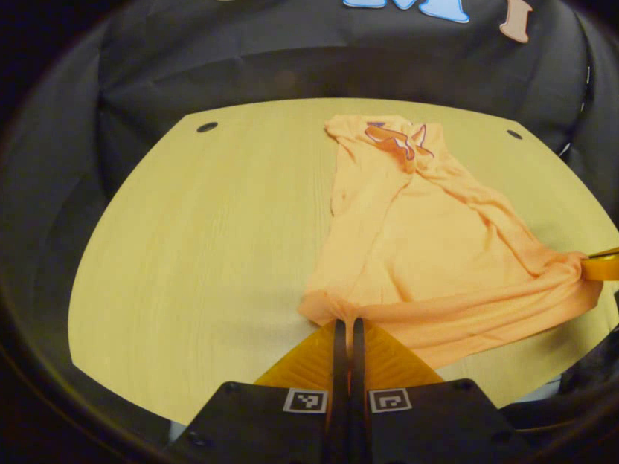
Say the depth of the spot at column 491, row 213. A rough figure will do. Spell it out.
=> Twenty-seven centimetres
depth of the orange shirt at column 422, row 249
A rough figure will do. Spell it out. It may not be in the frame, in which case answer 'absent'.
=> Twenty-five centimetres
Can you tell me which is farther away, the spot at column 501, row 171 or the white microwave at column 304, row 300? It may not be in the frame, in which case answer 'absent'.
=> absent
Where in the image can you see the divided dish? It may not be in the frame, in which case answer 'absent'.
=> absent
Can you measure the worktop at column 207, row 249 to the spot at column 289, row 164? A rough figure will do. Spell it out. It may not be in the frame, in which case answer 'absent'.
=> Twenty-one centimetres
